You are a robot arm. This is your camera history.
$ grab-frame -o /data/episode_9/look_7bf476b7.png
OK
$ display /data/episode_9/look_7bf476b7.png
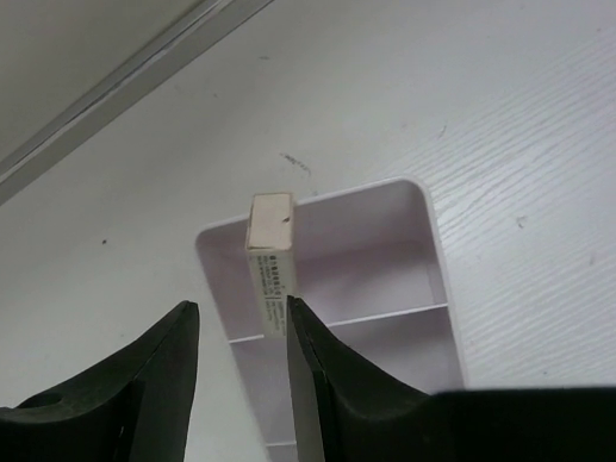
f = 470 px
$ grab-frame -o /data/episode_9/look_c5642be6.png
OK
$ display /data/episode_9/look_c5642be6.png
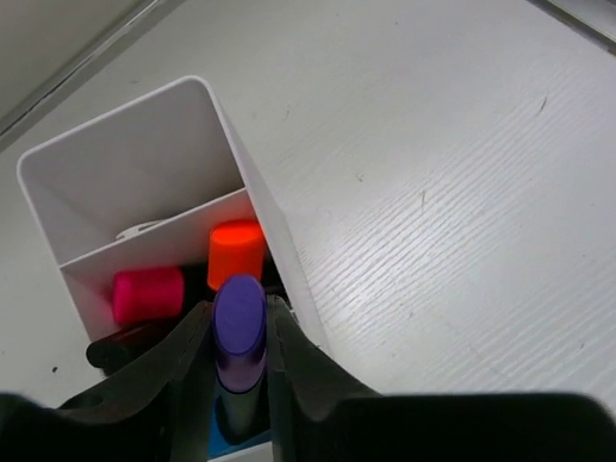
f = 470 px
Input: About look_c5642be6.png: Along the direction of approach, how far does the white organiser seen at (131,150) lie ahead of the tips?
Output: The fingertips would draw even with the white organiser seen at (131,150) after a forward move of 9.7 centimeters.
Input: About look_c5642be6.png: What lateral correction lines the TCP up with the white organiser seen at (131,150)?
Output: The left-right offset of the white organiser seen at (131,150) with respect to the end effector is 5.4 centimeters to the left.
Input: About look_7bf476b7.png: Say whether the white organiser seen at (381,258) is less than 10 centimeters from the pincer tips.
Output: No
